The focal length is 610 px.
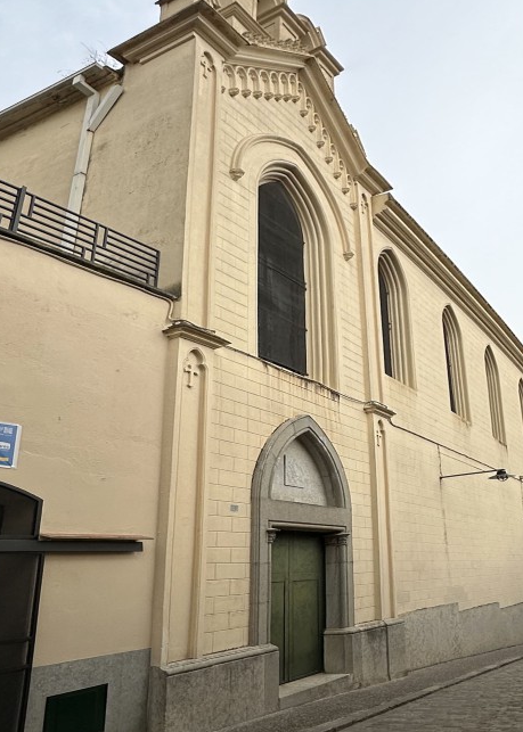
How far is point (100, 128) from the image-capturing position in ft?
33.9

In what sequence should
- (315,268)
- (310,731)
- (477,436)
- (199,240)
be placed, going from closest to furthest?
1. (310,731)
2. (199,240)
3. (315,268)
4. (477,436)

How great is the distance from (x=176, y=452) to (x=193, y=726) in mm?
2875

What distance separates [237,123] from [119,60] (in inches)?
95.3

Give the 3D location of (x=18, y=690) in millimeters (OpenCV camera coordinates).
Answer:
(-2089, 2797, 5386)

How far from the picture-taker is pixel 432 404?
1469 cm

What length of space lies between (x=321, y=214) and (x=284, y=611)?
7061 millimetres

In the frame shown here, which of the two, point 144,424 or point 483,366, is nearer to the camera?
point 144,424

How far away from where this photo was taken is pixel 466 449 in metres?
16.2

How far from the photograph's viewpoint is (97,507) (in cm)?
640

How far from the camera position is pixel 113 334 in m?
6.97

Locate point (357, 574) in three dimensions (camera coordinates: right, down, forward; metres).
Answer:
(1.60, 3.47, 10.23)

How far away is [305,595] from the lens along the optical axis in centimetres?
944

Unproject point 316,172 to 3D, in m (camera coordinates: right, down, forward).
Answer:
(1.05, -3.70, 11.67)

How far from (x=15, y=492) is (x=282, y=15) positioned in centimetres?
1175

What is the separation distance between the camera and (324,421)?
10.1m

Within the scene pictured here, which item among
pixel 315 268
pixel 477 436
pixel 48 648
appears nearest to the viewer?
pixel 48 648

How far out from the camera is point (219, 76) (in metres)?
9.59

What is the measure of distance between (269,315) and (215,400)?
7.86 feet

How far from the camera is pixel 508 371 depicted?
2245cm

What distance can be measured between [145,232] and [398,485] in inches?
274

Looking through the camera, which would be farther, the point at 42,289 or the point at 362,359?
the point at 362,359

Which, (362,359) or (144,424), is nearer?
(144,424)
